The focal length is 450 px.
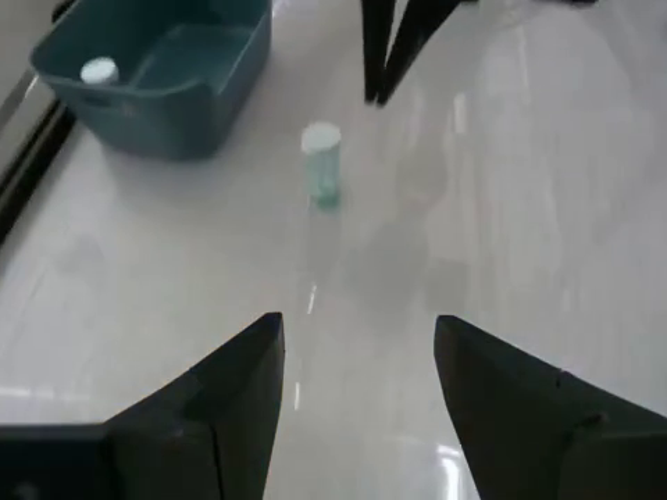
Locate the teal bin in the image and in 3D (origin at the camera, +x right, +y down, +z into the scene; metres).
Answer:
(157, 70), at (-0.170, -0.174, 0.430)

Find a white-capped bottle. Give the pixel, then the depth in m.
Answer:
(321, 164), 0.305 m

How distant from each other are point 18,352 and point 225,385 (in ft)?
0.958

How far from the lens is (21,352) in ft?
0.937

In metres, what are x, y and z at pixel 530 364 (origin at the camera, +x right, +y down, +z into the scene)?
(0.034, 0.020, 0.078)

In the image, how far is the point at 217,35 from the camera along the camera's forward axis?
0.455 meters

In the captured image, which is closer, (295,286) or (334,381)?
(334,381)

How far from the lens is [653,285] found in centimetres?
30.1

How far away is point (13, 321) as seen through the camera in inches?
11.71

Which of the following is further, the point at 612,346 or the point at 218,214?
the point at 218,214

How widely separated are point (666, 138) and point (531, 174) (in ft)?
0.400

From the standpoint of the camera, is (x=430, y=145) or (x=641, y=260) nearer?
(x=641, y=260)

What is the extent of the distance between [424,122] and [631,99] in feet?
0.599

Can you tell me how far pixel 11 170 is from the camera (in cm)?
35.5

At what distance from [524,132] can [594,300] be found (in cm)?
15.4

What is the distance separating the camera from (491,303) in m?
0.297

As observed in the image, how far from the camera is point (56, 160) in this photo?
377mm

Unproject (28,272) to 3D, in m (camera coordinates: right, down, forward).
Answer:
(-0.222, 0.017, 0.318)

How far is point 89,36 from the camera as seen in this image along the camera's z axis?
1.229ft
